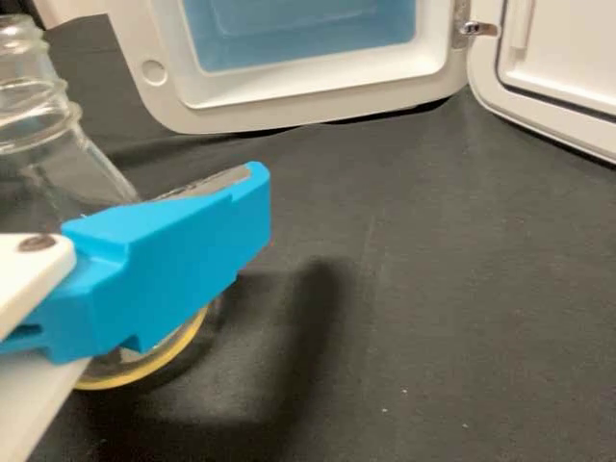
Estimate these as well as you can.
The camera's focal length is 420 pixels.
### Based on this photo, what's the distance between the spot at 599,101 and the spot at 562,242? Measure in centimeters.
9.2 centimeters

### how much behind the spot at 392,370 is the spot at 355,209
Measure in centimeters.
8.5 centimeters

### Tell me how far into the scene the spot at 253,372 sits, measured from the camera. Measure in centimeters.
17.4 centimeters

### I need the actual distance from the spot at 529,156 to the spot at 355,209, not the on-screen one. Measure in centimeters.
11.5 centimeters

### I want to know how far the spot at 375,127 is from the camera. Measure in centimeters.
32.9 centimeters

